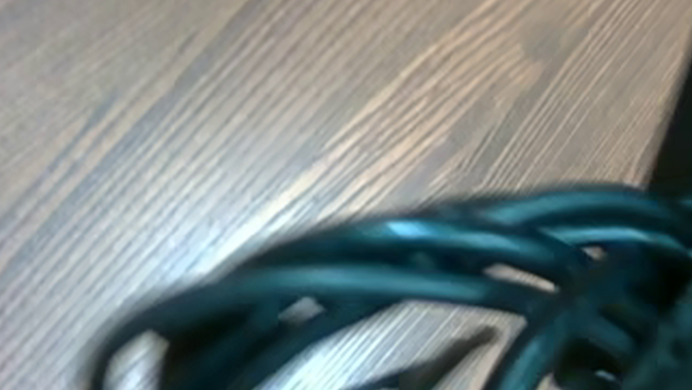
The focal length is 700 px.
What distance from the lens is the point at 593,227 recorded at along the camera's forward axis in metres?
0.09

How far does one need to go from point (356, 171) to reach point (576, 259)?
372 mm

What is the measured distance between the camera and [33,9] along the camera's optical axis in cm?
48.8

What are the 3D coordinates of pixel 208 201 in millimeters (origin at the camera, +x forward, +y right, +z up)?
(443, -81, -4)

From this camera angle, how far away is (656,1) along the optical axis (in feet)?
1.76

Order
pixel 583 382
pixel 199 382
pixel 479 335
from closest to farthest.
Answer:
pixel 199 382
pixel 583 382
pixel 479 335

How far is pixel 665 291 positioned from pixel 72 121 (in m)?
0.43

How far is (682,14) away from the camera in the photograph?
0.53m

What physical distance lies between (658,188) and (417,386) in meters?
0.33

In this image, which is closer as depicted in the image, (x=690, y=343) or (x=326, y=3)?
(x=690, y=343)

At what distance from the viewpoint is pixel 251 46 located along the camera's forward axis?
1.607 feet

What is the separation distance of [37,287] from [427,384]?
0.23 metres

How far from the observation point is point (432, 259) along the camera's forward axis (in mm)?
84

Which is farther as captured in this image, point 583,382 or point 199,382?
point 583,382

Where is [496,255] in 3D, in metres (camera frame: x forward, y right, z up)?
(0.083, 0.018, -0.007)

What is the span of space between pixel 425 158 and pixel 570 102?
119 mm

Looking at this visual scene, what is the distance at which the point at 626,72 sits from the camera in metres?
0.51

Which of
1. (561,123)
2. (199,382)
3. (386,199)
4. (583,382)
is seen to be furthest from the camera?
(561,123)

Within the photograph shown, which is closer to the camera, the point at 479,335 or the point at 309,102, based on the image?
the point at 479,335

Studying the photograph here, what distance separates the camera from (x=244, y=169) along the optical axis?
1.487 ft

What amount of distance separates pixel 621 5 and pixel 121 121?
376 mm

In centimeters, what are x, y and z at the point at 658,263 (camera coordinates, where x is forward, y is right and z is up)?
(8.9, 4.2, -0.9)

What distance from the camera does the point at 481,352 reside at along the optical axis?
417mm
